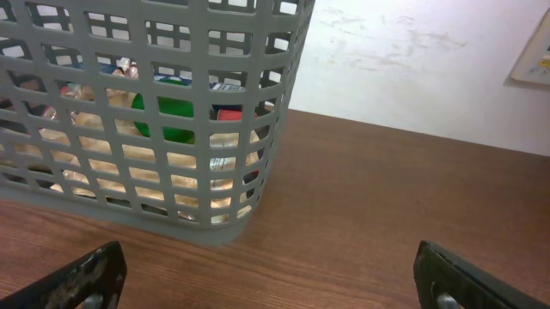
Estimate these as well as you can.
> Tell me: the pale wall at [412, 59] or point [286, 271], which is nearer the camera?
Point [286, 271].
> Not the pixel distance, the real one: how far is point [437, 242] from the pale wall at [412, 59]? I need it in mm. A rough figure will do.
~353 mm.
> need distance point [342, 36] to point [15, 247]
I need it in mm. A rough figure will do.
~559 mm.
> What distance is point [342, 36] from the camera at? I need it in mm. A rough figure will do.
~530 mm.
